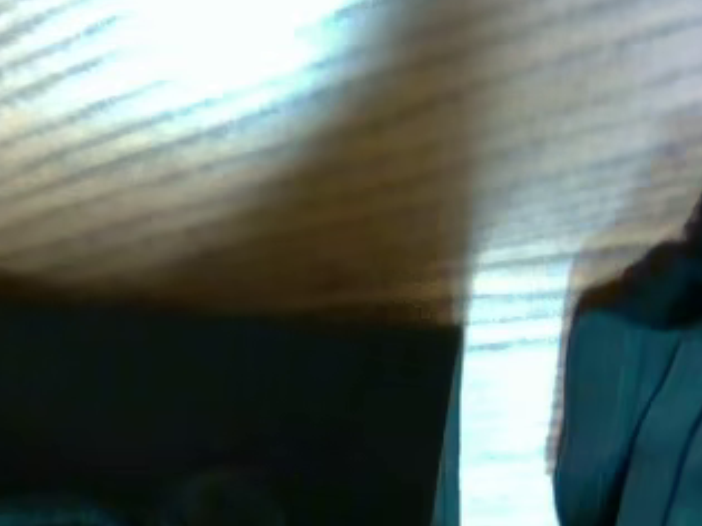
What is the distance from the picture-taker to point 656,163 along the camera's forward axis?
0.210 metres

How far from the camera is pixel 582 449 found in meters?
0.244

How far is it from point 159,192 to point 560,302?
125 mm

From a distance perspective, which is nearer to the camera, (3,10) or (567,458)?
(3,10)

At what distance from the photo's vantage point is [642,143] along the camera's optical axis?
20.8 centimetres

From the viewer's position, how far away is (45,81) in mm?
205

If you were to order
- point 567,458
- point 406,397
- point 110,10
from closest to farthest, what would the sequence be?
point 110,10, point 406,397, point 567,458

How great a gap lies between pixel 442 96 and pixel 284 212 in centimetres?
5.5

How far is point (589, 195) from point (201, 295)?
0.119 m

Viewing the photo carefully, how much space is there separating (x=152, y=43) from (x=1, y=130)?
0.058 m

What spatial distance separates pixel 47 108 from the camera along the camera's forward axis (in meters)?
0.209

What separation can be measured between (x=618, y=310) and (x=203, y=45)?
0.136 m

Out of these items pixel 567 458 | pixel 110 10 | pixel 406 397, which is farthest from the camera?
pixel 567 458

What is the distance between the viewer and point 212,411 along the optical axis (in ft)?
0.762

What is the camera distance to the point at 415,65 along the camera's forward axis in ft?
0.658

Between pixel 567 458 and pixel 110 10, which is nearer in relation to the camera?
pixel 110 10

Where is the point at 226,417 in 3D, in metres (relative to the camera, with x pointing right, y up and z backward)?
(-0.041, -0.050, -0.231)

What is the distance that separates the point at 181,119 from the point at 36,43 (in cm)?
4.8

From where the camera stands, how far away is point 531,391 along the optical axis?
24.4cm

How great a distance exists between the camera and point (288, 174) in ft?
0.706

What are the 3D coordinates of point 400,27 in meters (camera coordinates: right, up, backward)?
(0.012, 0.061, -0.197)

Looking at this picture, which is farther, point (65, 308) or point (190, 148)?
point (65, 308)

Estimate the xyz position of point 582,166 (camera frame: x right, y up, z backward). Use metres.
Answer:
(0.061, 0.026, -0.211)
